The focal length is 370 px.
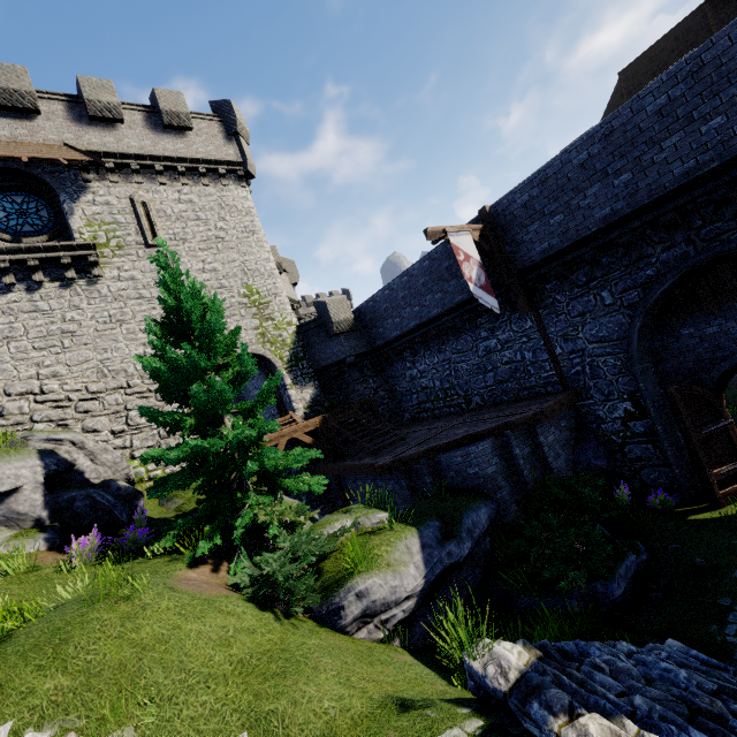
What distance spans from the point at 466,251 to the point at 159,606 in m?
11.1

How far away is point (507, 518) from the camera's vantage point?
11.0 m

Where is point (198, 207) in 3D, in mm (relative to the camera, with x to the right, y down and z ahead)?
(-8506, -8044, 18453)

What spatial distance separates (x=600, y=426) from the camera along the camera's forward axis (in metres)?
12.4

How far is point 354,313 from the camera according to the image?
21.0m

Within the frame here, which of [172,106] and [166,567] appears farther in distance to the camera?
[172,106]

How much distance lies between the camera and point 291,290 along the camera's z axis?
2688 centimetres

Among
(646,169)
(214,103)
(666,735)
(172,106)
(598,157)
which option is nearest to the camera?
(666,735)

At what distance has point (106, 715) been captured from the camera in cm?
388

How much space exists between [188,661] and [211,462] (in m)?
4.20

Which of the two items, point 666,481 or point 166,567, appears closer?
point 166,567

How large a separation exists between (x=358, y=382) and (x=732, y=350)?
14513mm

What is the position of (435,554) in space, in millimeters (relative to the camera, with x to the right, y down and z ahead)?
(1387, 3829, 7586)

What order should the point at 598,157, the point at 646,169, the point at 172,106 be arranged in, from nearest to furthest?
the point at 646,169 < the point at 598,157 < the point at 172,106

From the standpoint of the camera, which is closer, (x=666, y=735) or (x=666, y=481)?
(x=666, y=735)

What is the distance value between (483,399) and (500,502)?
5.68m

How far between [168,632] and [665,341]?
14.0 m

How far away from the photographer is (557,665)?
14.6 ft

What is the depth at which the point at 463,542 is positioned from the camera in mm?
8219

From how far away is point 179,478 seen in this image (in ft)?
25.5

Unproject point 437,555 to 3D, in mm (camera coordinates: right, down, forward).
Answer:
(1409, 3848, 7578)

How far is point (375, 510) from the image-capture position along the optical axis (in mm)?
9180

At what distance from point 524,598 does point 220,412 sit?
7.84 meters
